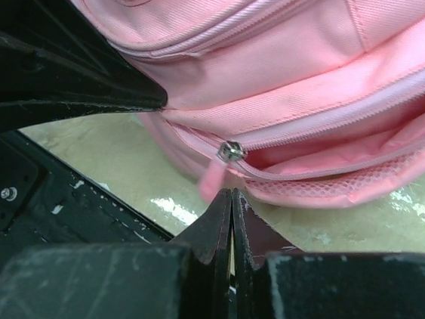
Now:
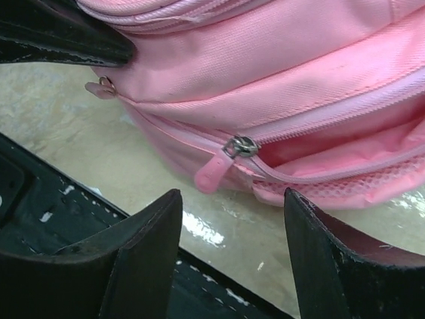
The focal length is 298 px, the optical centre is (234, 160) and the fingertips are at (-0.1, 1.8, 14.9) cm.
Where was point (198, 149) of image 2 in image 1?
[198, 152]
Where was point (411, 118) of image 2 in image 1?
[397, 123]
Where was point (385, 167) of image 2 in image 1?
[361, 170]
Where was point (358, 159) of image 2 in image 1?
[340, 161]
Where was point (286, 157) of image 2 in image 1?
[278, 158]
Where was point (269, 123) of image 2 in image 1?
[254, 131]
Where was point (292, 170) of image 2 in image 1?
[280, 170]
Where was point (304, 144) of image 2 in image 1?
[293, 148]
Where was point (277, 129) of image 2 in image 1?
[261, 138]
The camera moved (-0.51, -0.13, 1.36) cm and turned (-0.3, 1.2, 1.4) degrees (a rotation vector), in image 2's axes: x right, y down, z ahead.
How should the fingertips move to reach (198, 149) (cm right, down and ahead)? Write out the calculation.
Same point in image 1: (198, 152)
Lens distortion: small
With the camera's turn undone = (198, 152) rotated by (0.3, -1.2, -1.4) degrees = (191, 151)
Disparity in x = 191 - 198 = -7 px, too small to triangulate
Estimated depth: about 15.4 cm
Right of the camera = (x - centre x) * depth / focal length = (198 - 234) * 15.4 / 298 = -1.9 cm
Down from the camera = (y - centre y) * depth / focal length = (149 - 160) * 15.4 / 298 = -0.6 cm
Offset = (right, down, depth) - fingertips = (-1.9, -0.6, 15.4) - (-0.1, 1.8, 14.9) = (-1.8, -2.4, 0.5) cm
Between the fingers? no
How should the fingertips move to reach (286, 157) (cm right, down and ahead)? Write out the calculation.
Same point in image 1: (278, 158)
Lens distortion: small
With the camera's turn undone = (278, 158) rotated by (0.3, -1.2, -1.4) degrees = (272, 155)
Disparity in x = 272 - 286 = -14 px
Pixels from centre = 272 - 234 = 38 px
Depth = (focal length * move right - pixels from centre * move ahead) / disparity = (298 * (-0.51) - 38 * 1.36) / (-14) = (-151.98 - 51.68) / (-14) = -203.66 / (-14) = 14.5 cm
Right of the camera = (x - centre x) * depth / focal length = (286 - 234) * 14.5 / 298 = 2.5 cm
Down from the camera = (y - centre y) * depth / focal length = (157 - 160) * 14.5 / 298 = -0.1 cm
Offset = (right, down, depth) - fingertips = (2.5, -0.1, 14.5) - (-0.1, 1.8, 14.9) = (2.6, -1.9, -0.4) cm
Between the fingers? maybe
